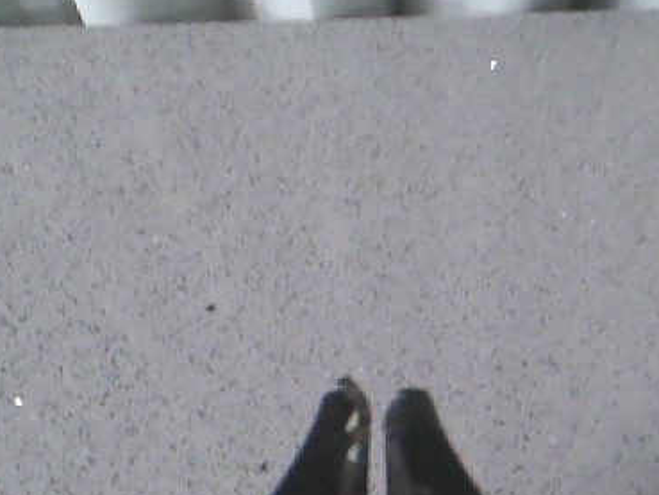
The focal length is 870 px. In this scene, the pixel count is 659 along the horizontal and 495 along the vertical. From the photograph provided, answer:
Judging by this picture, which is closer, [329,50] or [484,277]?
[484,277]

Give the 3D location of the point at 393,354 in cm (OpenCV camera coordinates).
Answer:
(3.2, 5.4, 44.0)

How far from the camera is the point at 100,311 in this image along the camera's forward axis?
0.473 m

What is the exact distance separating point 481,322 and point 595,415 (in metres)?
0.071

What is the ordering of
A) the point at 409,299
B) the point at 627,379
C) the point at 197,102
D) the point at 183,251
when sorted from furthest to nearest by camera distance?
1. the point at 197,102
2. the point at 183,251
3. the point at 409,299
4. the point at 627,379

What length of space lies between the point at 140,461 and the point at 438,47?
305mm

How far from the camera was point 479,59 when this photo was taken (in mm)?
540

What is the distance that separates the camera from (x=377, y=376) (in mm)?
435

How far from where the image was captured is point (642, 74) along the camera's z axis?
0.518 metres

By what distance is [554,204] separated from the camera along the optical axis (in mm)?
476

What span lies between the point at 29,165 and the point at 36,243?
0.194 feet

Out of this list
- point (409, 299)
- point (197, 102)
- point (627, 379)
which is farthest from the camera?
point (197, 102)

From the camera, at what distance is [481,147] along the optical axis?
0.504 meters

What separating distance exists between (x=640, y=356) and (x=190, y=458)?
0.222m

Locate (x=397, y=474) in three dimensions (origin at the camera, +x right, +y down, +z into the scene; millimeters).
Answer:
(7, 23, 91)

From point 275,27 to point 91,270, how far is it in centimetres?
20.4

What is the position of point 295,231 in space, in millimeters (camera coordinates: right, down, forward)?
(-19, -9, 487)

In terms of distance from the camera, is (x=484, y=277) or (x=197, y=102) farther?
(x=197, y=102)

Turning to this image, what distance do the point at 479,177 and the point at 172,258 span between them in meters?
0.178

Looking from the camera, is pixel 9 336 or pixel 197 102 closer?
pixel 9 336

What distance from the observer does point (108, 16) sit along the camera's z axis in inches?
23.38

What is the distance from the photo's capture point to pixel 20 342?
469 millimetres

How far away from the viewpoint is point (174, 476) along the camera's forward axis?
42.0 centimetres
